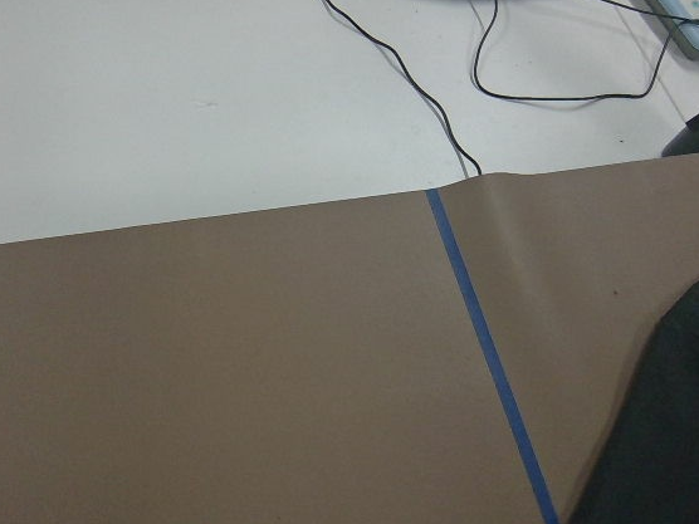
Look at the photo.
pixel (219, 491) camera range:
35.1 centimeters
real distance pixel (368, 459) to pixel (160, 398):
14.0 centimeters
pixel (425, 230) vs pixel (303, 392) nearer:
pixel (303, 392)
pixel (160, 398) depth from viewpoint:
37.0 centimeters
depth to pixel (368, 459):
37.5 centimeters
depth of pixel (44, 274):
39.3 centimeters
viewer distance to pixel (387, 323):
42.1 centimeters
